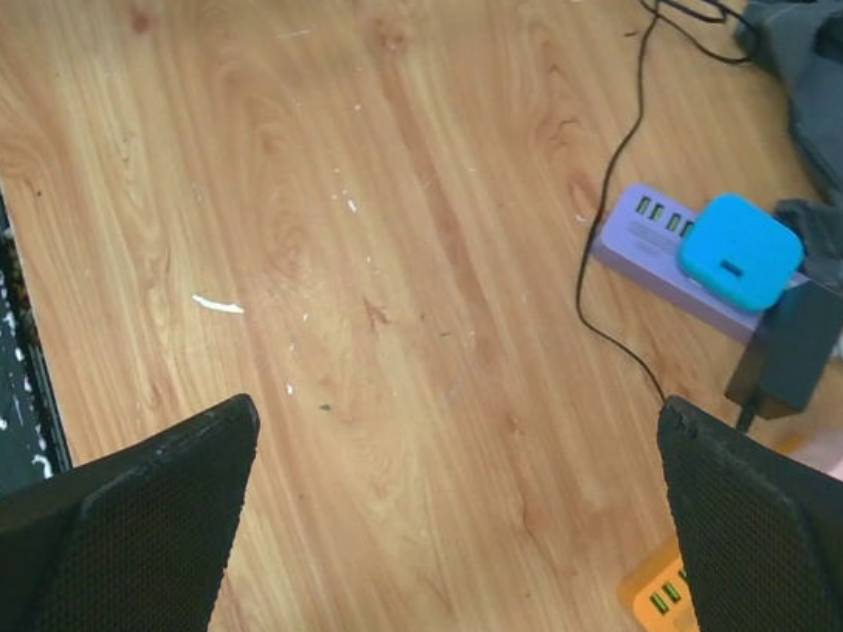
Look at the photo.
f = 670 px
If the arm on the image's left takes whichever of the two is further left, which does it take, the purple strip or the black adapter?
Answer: the purple strip
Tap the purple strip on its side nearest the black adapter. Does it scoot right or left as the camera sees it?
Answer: left
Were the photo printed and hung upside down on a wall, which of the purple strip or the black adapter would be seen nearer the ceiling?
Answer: the black adapter
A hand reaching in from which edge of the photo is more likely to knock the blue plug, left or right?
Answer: right
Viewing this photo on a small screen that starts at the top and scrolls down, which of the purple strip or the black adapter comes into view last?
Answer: the black adapter
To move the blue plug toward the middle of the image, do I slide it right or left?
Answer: left
